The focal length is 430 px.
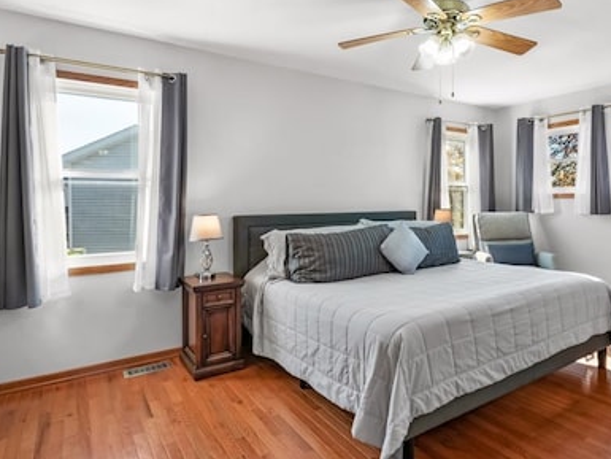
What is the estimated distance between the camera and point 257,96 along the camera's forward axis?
399 cm

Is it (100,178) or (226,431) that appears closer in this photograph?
(226,431)

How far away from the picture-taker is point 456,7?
7.37 feet

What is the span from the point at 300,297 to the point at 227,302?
77 cm

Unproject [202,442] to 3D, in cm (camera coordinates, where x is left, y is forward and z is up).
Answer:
(52, 254, -112)

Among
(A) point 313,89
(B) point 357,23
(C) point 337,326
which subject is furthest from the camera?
(A) point 313,89

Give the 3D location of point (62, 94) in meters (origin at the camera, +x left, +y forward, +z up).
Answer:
(1.74, 3.41, 1.01)

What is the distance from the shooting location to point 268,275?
3.46 metres

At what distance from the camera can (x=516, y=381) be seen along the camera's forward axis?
245cm

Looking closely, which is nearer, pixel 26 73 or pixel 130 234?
pixel 26 73

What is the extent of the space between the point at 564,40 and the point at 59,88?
3858mm

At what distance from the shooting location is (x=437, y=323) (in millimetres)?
2150

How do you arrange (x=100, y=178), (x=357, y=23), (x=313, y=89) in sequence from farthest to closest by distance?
(x=313, y=89) > (x=100, y=178) > (x=357, y=23)

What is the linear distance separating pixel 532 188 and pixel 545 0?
143 inches

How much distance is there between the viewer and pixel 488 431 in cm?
239

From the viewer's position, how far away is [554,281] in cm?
274

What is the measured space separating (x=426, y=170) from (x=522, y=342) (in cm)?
289

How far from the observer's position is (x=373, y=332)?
7.16ft

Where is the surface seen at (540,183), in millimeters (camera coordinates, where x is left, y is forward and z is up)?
(-2931, 4894, 568)

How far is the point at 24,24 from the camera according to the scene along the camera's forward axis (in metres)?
3.21

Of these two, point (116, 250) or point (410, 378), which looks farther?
point (116, 250)

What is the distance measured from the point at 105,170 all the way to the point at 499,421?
3295 millimetres

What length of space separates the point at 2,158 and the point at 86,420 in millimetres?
1738
